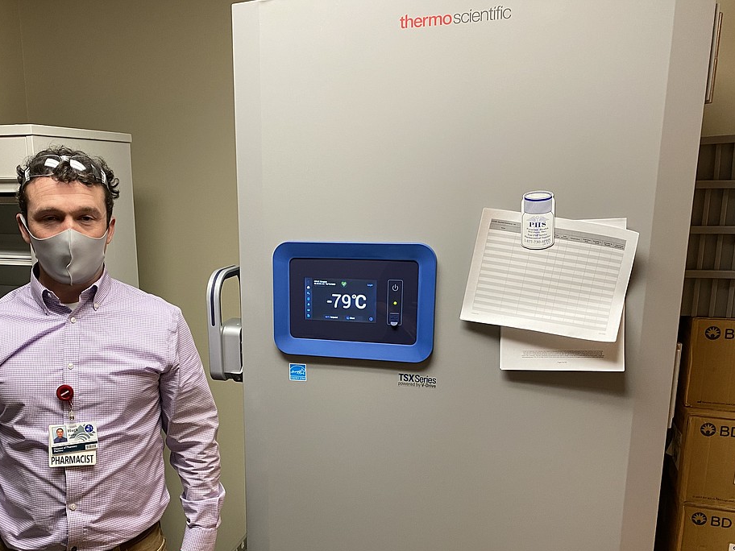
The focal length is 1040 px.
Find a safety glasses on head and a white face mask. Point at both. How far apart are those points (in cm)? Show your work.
Safety glasses on head: pixel (56, 162), depth ≈ 186.9 cm
White face mask: pixel (69, 255), depth ≈ 185.2 cm
Gap in the image plane ≈ 17.1 cm
Depth gap = 186.9 - 185.2 = 1.7 cm
Distance = √(gap in the image plane² + depth gap²) = √(17.1² + 1.7²) = 17.2 cm
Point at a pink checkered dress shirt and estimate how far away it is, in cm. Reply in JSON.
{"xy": [110, 396], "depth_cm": 187.8}
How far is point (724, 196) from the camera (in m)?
1.914
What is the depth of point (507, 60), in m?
1.644
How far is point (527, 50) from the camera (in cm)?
163.0
